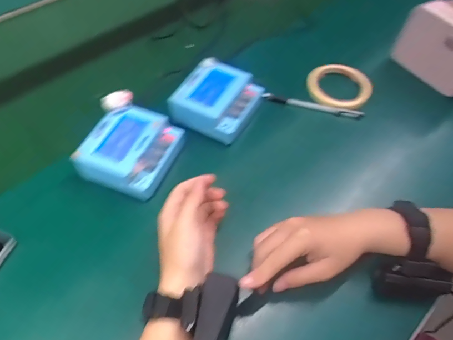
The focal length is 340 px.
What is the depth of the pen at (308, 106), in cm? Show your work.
Edges: (261, 96), (363, 116)
True size across the line of sight ~ 15.9 cm
Size in the image = sqrt((363 - 261)**2 + (116 - 96)**2) = 104 px
Distance from the camera = focal length * true size / size in the image = 340 * 15.9 / 104 = 52.0 cm
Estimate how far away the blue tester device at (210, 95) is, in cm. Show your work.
Edges: (180, 83), (252, 115)
True size across the line of sight ~ 11.3 cm
Size in the image = sqrt((252 - 180)**2 + (115 - 83)**2) = 79 px
Distance from the camera = focal length * true size / size in the image = 340 * 11.3 / 79 = 48.6 cm
